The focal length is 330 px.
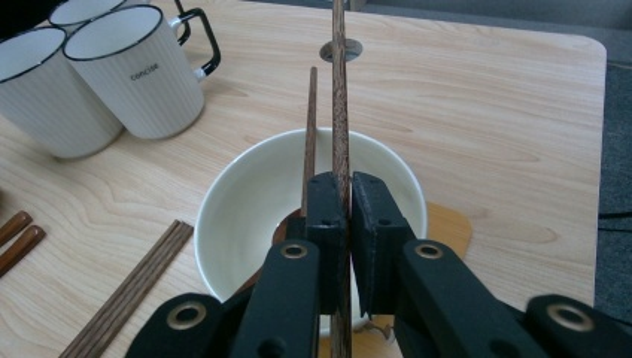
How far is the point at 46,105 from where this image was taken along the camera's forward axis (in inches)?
10.79

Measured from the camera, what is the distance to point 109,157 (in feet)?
1.057

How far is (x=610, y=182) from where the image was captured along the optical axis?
860 mm

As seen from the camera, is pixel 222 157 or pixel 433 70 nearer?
pixel 222 157

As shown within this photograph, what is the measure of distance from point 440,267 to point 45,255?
317 mm

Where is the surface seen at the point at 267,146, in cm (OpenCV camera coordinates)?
(-3.0, -2.0, 20.3)

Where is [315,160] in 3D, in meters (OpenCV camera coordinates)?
(0.000, -0.012, 0.210)

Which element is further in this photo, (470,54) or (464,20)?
(464,20)

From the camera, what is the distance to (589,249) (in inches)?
7.87

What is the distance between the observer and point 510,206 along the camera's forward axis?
0.225 metres

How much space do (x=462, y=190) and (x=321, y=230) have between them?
19.6cm

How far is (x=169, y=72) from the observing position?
28.3 centimetres

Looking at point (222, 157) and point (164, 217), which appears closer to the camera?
point (164, 217)

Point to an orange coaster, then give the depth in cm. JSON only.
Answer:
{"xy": [447, 230], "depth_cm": 21.9}

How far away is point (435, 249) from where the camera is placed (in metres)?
0.070

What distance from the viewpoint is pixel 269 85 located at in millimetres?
352

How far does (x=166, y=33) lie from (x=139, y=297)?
21.1cm

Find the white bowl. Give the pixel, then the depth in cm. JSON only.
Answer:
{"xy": [239, 194], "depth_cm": 20.1}

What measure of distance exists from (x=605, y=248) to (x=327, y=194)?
0.984 m
